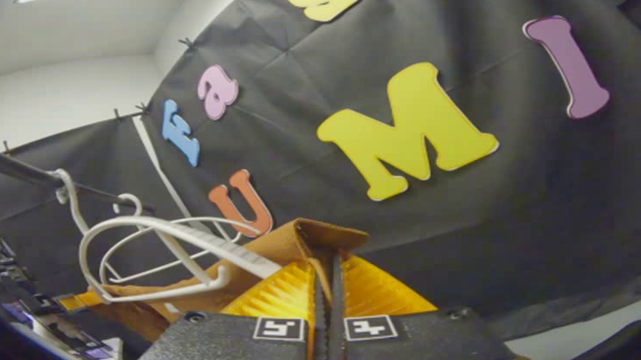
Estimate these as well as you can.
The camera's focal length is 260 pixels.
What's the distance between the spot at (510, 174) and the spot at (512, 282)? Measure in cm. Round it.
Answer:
44
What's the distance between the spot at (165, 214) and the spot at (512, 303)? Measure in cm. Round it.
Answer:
153
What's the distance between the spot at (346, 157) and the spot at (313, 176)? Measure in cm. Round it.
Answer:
13
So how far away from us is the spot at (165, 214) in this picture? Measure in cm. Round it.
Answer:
109
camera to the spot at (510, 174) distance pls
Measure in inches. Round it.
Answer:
19
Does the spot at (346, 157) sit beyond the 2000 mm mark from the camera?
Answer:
No.
